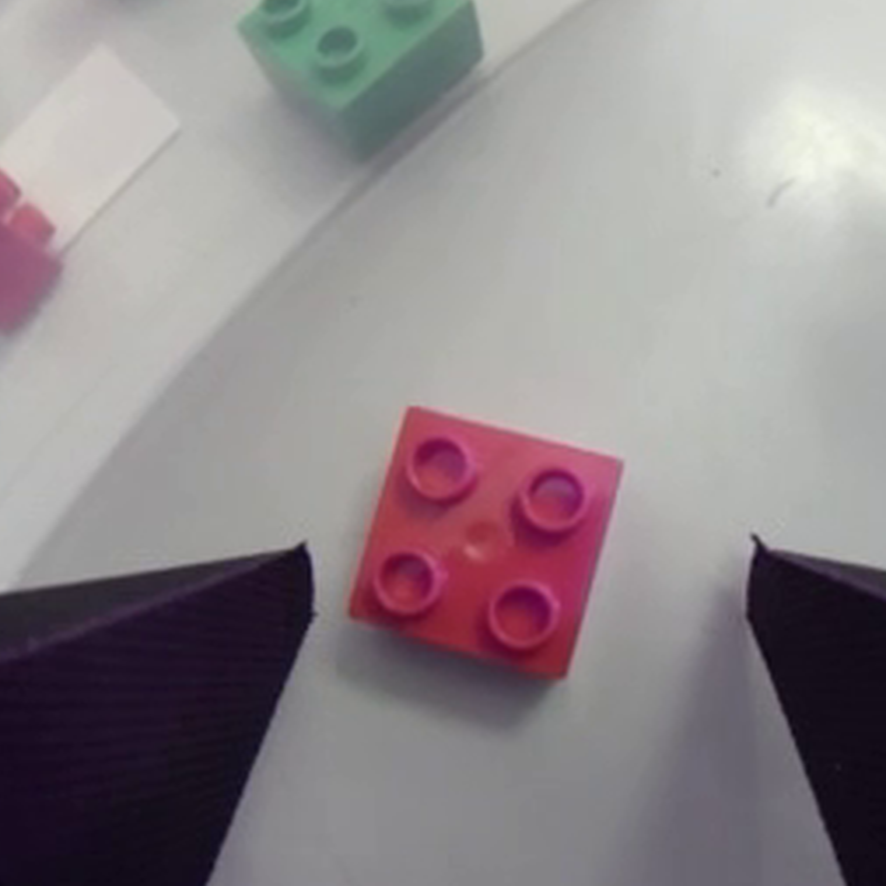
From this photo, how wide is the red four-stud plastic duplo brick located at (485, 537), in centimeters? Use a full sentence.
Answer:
A gripper closing on the red four-stud plastic duplo brick located at (485, 537) needs an opening of about 3.1cm.
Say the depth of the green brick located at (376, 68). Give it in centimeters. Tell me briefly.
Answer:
The green brick located at (376, 68) sits 13.1cm from the camera.
